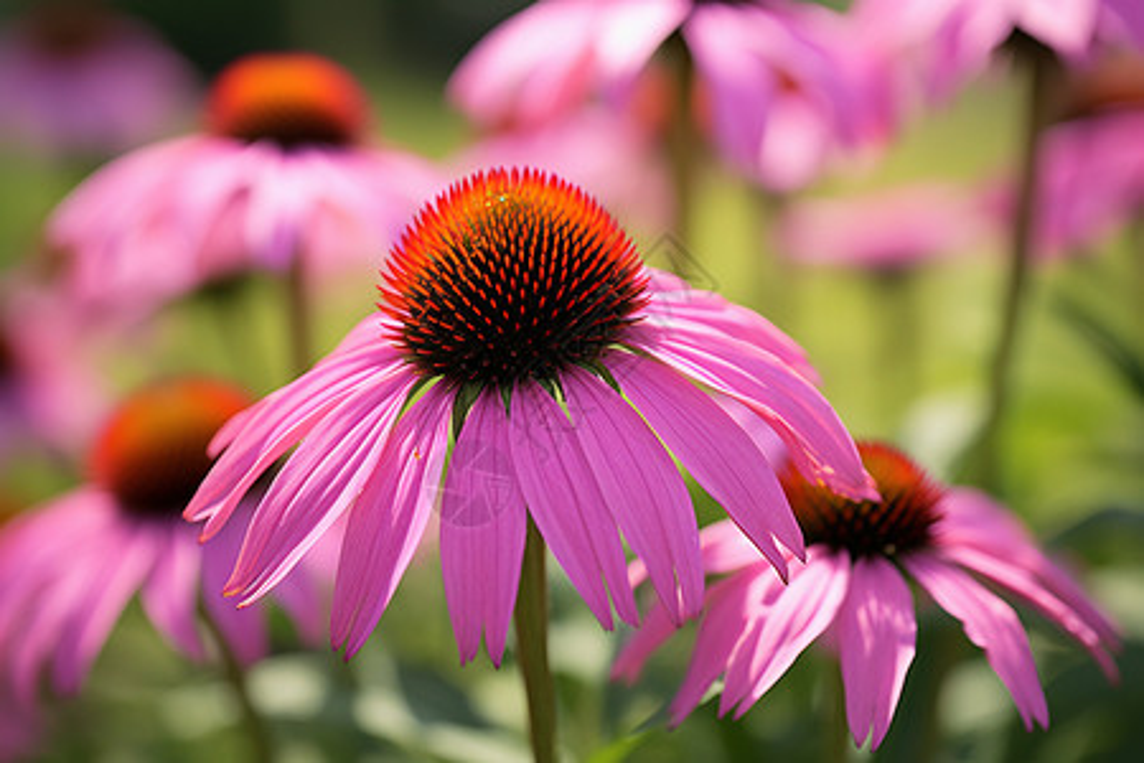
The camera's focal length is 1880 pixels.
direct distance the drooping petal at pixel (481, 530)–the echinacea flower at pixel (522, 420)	0.7 inches.
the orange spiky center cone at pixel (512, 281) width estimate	1.4 inches.
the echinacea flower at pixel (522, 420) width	3.2 inches.
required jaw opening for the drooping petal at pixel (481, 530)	0.4 inches.
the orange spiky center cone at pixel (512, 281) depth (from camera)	10.4 inches.
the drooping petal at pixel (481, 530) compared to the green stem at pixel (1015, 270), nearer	The drooping petal.
